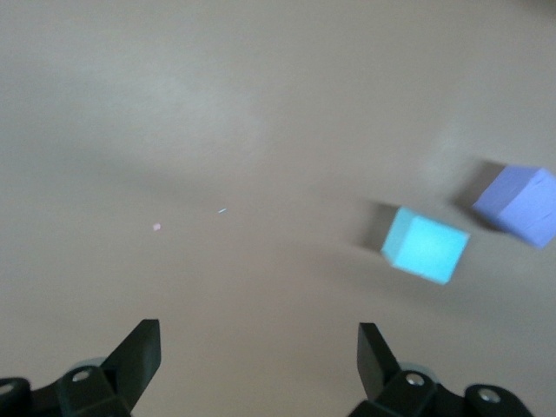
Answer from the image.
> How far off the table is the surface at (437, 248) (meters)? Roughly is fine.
0.06
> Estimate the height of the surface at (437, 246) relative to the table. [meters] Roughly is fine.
0.06
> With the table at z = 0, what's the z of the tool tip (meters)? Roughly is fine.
0.26
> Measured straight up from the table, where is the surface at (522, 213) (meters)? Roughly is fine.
0.06
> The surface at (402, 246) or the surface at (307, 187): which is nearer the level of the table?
surface at (307, 187)
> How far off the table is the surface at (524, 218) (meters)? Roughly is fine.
0.06
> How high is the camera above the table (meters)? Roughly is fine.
0.41
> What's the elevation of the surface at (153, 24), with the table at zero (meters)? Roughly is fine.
0.00
